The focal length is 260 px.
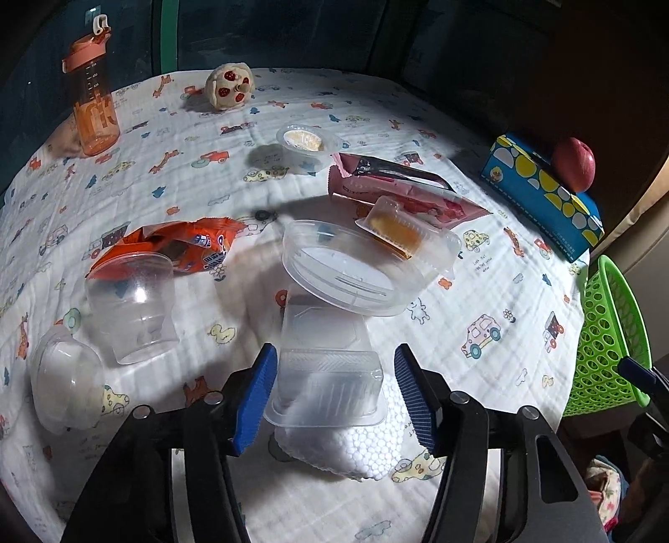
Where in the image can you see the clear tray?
[325, 375]

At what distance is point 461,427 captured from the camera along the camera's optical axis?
59 millimetres

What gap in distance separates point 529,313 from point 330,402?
0.231 meters

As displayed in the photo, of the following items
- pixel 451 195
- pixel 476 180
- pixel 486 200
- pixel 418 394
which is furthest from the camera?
pixel 476 180

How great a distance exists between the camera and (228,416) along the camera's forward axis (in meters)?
0.067

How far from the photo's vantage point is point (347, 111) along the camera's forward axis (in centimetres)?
38.4

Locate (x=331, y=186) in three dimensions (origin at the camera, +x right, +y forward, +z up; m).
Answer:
(-0.002, 0.211, 0.084)

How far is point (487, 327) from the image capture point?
193 millimetres

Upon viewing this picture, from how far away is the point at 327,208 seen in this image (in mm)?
231

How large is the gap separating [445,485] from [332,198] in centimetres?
23.9

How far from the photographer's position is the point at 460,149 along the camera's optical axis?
398 millimetres

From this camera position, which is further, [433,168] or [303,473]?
[433,168]

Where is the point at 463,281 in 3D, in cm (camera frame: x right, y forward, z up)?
(11.8, 21.5, 0.3)

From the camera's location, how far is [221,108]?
1.047 ft

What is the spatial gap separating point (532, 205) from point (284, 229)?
0.367m

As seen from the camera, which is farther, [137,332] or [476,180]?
[476,180]

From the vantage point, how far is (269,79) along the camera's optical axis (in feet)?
1.393

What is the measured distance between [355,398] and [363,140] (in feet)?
1.109
